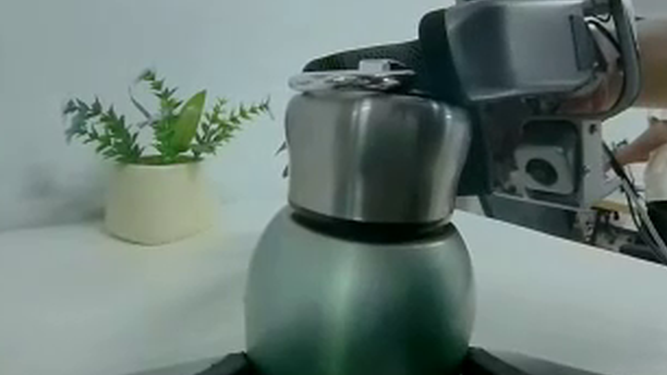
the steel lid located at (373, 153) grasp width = 3 centimetres
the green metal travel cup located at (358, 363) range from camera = 7 centimetres
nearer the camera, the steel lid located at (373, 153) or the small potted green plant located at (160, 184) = the steel lid
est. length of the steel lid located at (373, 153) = 4 centimetres
